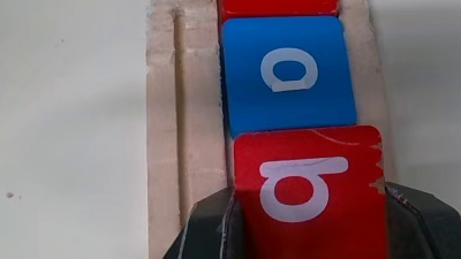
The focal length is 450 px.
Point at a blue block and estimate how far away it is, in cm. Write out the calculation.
Pixel: (287, 69)
Opposite edges: (225, 78), (348, 66)
Apparent span = sqrt((348 - 225)^2 + (78 - 66)^2) = 124 px
Real span ≈ 3.3 cm
Depth = focal length * real span / apparent span = 450 * 3.3 / 124 = 12.0 cm
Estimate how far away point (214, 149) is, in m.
0.121
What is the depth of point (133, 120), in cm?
12.8
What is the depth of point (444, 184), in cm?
12.8
